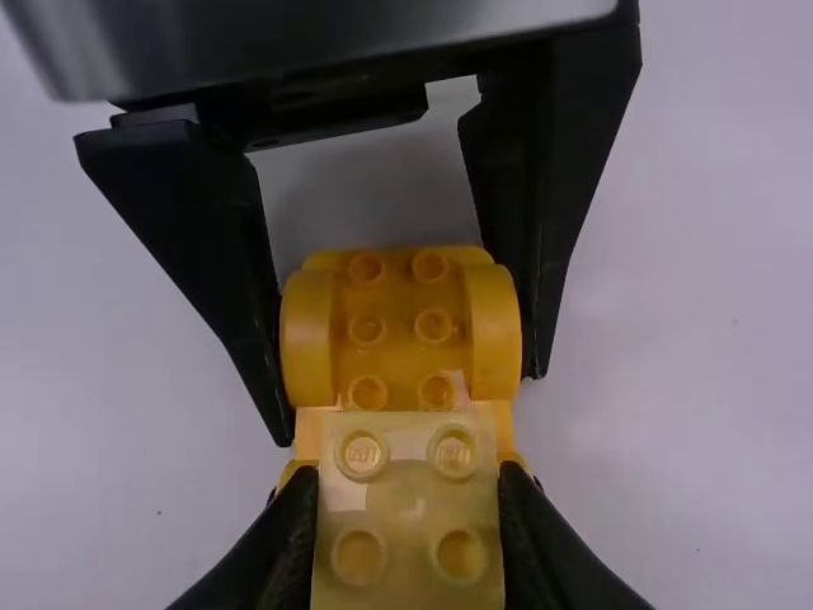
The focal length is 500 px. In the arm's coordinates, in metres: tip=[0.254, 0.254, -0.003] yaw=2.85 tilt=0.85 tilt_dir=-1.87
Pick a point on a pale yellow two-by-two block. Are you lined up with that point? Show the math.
Pale yellow two-by-two block: pixel (407, 516)
Spot straight below the gripper: (411, 493)
Error right in the picture ≈ -0.001 m
Error up in the picture ≈ -0.003 m
Picture right, in the arm's axes = (cos(yaw), sin(yaw)) = (cos(2.85), sin(2.85)) = (-0.958, 0.287)
Picture up, in the arm's axes = (-sin(yaw), cos(yaw)) = (-0.287, -0.958)
Move = error right × picture right + error up × picture up = -0.001 × (-0.958, 0.287) + (-0.003) × (-0.287, -0.958) = (0.002, 0.003) m
Target = tip + move = (0.254, 0.254) + (0.002, 0.003) = (0.256, 0.257) m
Distance to move = √(0.002² + 0.003²) = 0.004 m
Lined up (within 0.02 m)? 0.004 < 0.02, so yes
